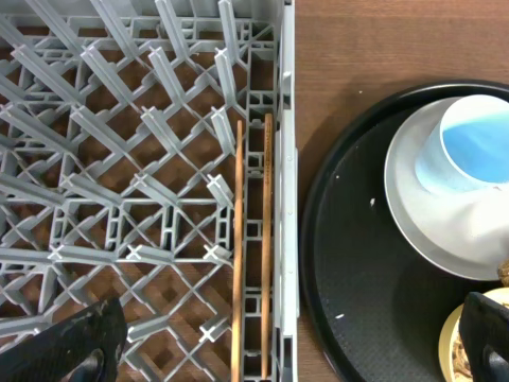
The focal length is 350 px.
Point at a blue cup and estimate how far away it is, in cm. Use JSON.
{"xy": [477, 154], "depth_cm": 30.8}
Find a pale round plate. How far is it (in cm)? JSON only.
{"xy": [468, 228], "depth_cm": 34.4}
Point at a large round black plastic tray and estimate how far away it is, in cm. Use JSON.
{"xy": [383, 298], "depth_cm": 32.4}
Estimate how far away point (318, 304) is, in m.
0.315
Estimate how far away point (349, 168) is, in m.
0.353
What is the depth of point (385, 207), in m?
0.346
